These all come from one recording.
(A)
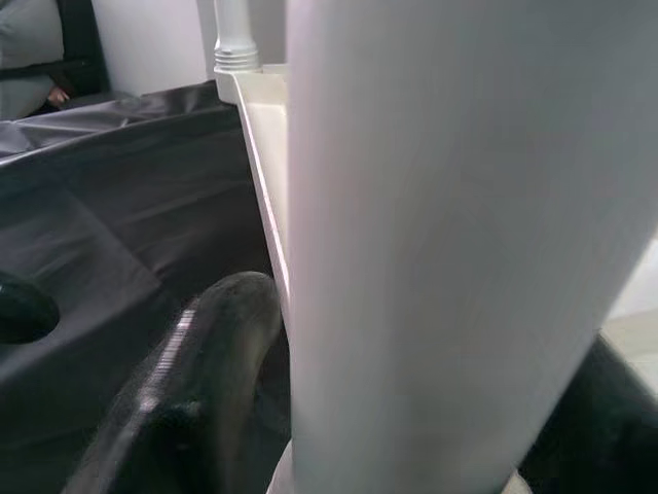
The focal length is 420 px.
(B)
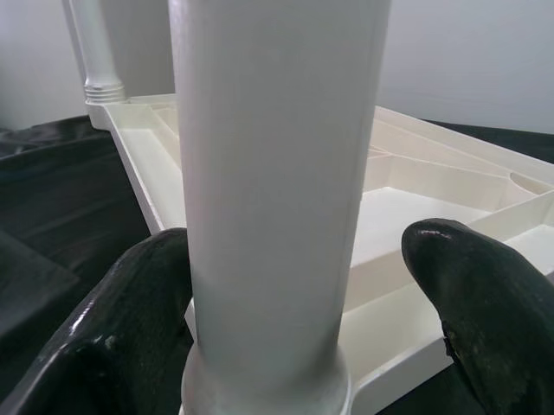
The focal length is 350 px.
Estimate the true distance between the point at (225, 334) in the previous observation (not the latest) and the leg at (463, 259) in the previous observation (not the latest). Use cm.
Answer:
4.0 centimeters
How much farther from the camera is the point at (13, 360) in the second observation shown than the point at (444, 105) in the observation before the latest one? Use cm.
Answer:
9.9 centimeters
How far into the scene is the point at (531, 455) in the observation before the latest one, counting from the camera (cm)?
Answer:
6.3 centimeters
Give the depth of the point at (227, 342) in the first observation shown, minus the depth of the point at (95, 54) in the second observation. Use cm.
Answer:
-37.2 centimeters
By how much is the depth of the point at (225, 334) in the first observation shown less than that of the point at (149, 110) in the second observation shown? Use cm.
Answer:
34.5 centimeters
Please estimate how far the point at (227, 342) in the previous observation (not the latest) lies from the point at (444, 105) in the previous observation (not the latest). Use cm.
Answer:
4.8 centimeters
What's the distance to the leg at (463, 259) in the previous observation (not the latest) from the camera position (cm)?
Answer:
4.7 centimeters
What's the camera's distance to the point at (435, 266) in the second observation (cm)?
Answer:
8.2 centimeters
